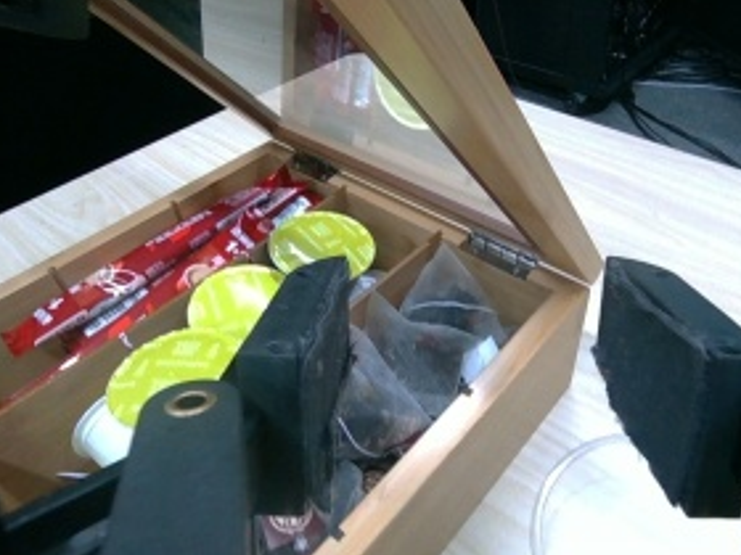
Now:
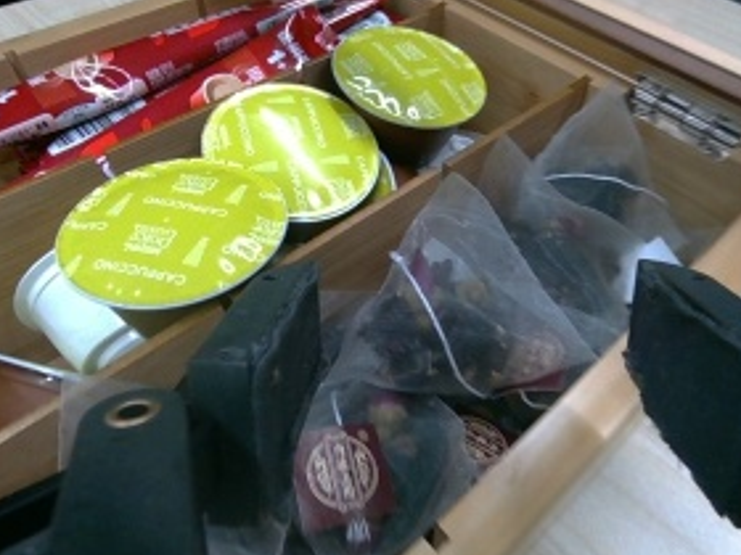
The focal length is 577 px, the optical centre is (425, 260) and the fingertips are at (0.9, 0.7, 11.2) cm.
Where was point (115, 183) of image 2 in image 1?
[136, 354]
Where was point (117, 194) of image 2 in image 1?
[138, 361]
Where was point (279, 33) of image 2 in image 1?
[232, 229]
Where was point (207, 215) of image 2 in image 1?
[197, 368]
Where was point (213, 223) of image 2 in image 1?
[200, 373]
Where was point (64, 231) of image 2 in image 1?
[110, 390]
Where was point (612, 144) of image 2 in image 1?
[452, 280]
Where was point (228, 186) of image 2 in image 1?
[207, 345]
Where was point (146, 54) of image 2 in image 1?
[144, 258]
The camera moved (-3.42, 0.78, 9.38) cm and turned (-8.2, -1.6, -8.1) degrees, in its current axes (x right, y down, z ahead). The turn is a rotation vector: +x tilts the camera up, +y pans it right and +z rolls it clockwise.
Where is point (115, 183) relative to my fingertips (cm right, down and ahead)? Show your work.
Same point in image 1: (136, 354)
Lens distortion: small
Without the rotation = (136, 354) rotated by (8.2, 1.6, 8.1) degrees = (154, 231)
Disparity in y = 231 - 183 = 48 px
Pixels from centre = 231 - 260 = -29 px
Depth = (focal length * move down - pixels from centre * move ahead) / disparity = (577 * 0.78 - (-29) * 9.38) / 48 = (450.06 - (-272.02)) / 48 = 722.08 / 48 = 15.0 cm
Right of the camera = (x - centre x) * depth / focal length = (115 - 425) * 15.0 / 577 = -8.1 cm
Down from the camera = (y - centre y) * depth / focal length = (183 - 260) * 15.0 / 577 = -2.0 cm
Offset = (right, down, depth) - fingertips = (-8.1, -2.0, 15.0) - (0.9, 0.7, 11.2) = (-9.0, -2.7, 3.8) cm
If I closed now, would that point be between the fingertips? no
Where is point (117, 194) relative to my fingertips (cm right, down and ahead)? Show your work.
Same point in image 1: (138, 361)
Lens distortion: small
Without the rotation = (138, 361) rotated by (8.2, 1.6, 8.1) degrees = (155, 238)
Disparity in y = 238 - 194 = 44 px
Pixels from centre = 238 - 260 = -22 px
Depth = (focal length * move down - pixels from centre * move ahead) / disparity = (577 * 0.78 - (-22) * 9.38) / 44 = (450.06 - (-206.36)) / 44 = 656.42 / 44 = 14.9 cm
Right of the camera = (x - centre x) * depth / focal length = (117 - 425) * 14.9 / 577 = -8.0 cm
Down from the camera = (y - centre y) * depth / focal length = (194 - 260) * 14.9 / 577 = -1.7 cm
Offset = (right, down, depth) - fingertips = (-8.0, -1.7, 14.9) - (0.9, 0.7, 11.2) = (-8.9, -2.4, 3.7) cm
If I closed now, would that point be between the fingertips? no
